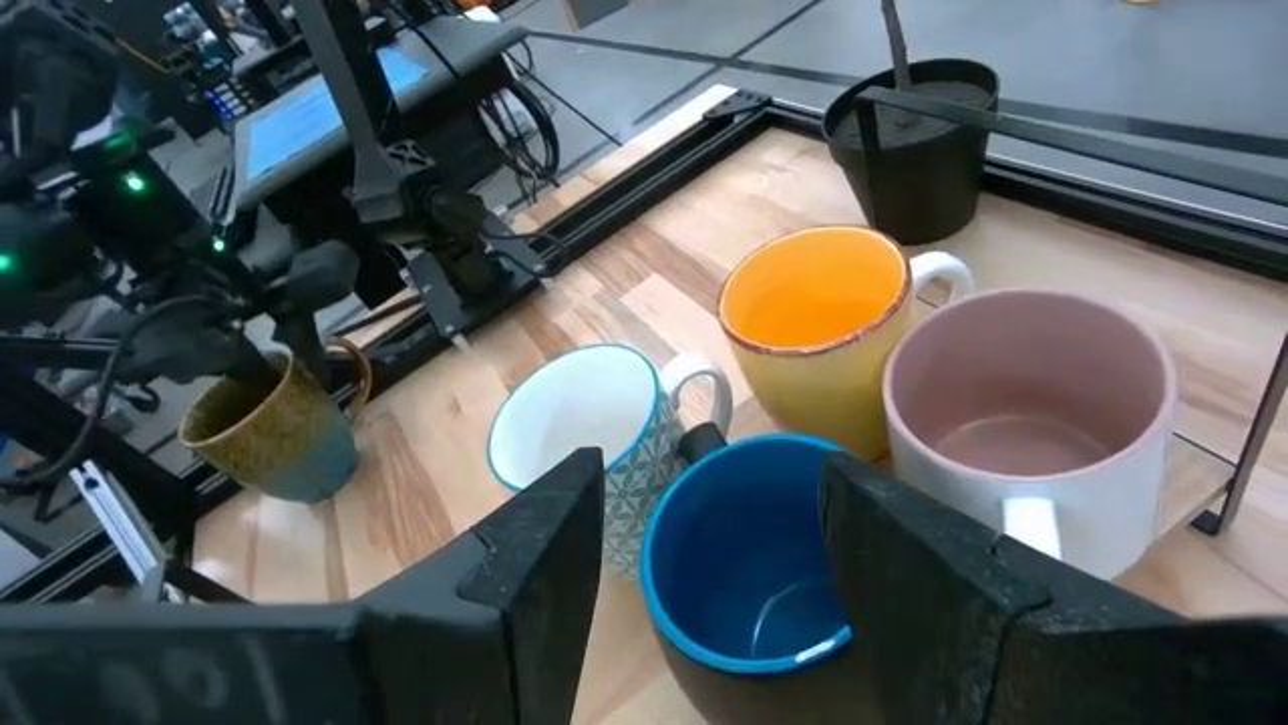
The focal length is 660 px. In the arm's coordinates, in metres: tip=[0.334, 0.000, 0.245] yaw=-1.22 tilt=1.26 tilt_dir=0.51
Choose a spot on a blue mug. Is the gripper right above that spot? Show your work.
Blue mug: at (755, 554)
Going straight down, the gripper lands: below the picture
Error right in the picture ≈ -0.039 m
Error up in the picture ≈ 0.091 m
Picture right, in the arm's axes = (cos(yaw), sin(yaw)) = (cos(-1.22), sin(-1.22)) = (0.344, -0.939)
Picture up, in the arm's axes = (-sin(yaw), cos(yaw)) = (0.939, 0.344)
Move = error right × picture right + error up × picture up = -0.039 × (0.344, -0.939) + 0.091 × (0.939, 0.344) = (0.072, 0.068) m
Target = tip + move = (0.334, 0.000) + (0.072, 0.068) = (0.406, 0.068) m
Distance to move = √(0.072² + 0.068²) = 0.099 m
Lined up (within 0.02 m)? 0.099 ≥ 0.02, so no
